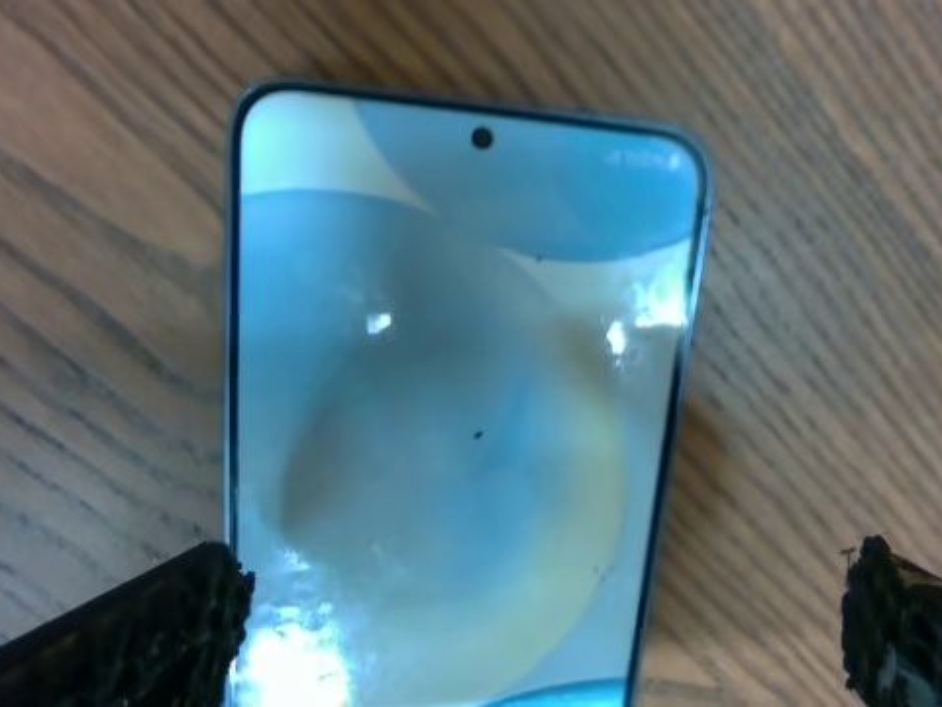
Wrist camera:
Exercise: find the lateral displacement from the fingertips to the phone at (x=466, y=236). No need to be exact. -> Left by 13 millimeters
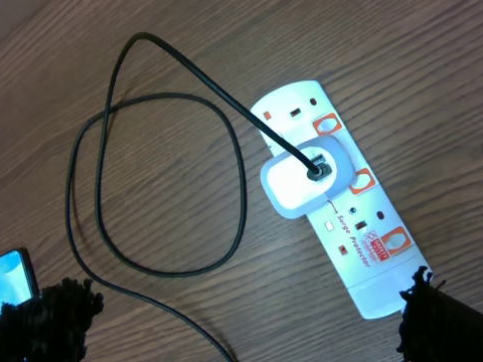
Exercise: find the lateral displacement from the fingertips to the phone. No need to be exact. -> Left by 293 millimeters
